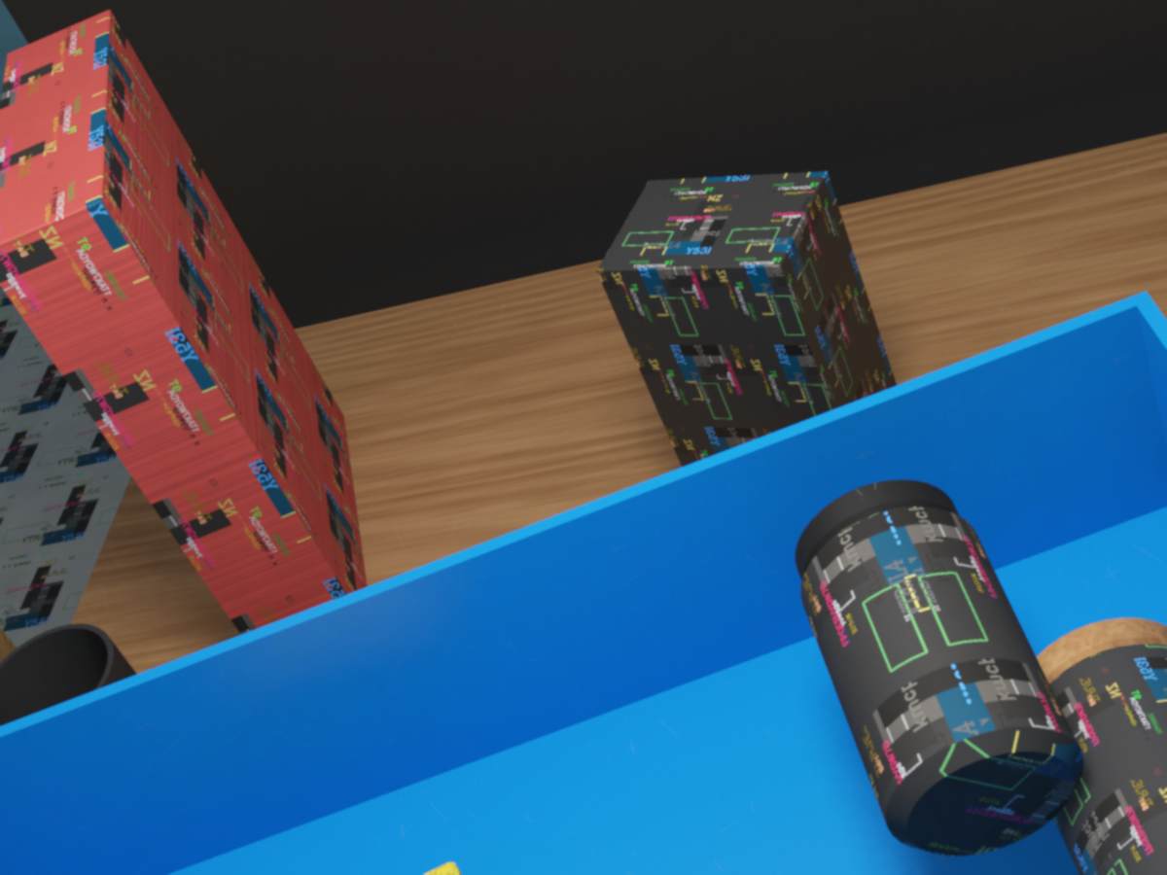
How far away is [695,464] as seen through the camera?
81.2cm

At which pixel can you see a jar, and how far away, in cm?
[934,672], 67.4 cm

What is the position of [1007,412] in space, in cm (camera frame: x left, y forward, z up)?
(-18.1, 81.3, 1.1)

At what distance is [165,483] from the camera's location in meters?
0.904

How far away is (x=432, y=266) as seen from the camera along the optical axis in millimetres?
1264

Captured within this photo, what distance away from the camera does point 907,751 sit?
0.664 meters

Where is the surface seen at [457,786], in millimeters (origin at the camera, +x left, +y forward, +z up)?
(59, 886, -162)

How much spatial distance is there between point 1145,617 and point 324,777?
37.6 cm

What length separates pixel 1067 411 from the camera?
0.818 m

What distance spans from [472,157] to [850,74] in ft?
0.795

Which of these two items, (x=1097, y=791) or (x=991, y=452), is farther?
(x=991, y=452)

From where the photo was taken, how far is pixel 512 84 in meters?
1.161

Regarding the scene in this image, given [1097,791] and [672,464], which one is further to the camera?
[672,464]

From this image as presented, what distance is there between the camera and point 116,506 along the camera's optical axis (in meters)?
2.530

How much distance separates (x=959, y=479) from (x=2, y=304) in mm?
2496

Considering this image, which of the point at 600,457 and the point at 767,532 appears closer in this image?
the point at 767,532

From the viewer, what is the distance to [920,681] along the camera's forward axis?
67.4 centimetres

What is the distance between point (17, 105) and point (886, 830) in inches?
20.82
